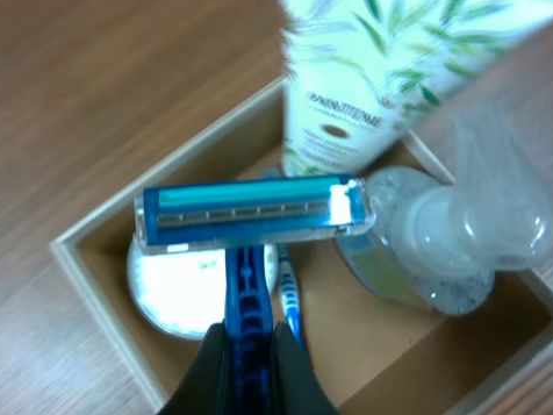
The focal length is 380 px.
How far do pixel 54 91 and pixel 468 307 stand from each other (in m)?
0.347

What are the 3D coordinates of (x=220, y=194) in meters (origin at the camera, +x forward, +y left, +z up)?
(0.083, 0.012, 0.003)

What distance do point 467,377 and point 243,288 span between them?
0.554 ft

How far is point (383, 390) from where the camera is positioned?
0.251 metres

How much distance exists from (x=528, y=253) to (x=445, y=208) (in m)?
0.033

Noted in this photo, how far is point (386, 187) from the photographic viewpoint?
194mm

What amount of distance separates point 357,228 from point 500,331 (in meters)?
0.178

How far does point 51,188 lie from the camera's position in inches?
11.76

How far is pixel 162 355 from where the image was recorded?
0.208 metres

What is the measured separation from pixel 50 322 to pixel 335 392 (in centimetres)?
22.1

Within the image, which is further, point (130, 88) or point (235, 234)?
point (130, 88)

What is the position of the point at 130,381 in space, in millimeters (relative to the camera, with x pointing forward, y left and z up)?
(273, 108, -130)

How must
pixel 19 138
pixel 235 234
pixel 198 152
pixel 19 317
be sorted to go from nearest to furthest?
pixel 235 234, pixel 198 152, pixel 19 317, pixel 19 138

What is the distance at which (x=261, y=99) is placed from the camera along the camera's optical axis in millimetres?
215

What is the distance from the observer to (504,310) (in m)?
0.225

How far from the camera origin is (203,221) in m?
0.081

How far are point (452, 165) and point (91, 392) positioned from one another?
12.87 inches

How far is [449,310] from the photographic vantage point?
0.188 m

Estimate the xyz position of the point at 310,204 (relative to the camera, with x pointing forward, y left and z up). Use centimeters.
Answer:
(8.6, -0.8, 0.1)

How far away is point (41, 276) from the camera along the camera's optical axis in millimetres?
286

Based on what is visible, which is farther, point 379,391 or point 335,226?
point 379,391

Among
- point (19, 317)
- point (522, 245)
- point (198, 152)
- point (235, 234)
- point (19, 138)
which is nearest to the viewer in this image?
point (235, 234)

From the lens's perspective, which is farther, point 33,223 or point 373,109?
point 33,223
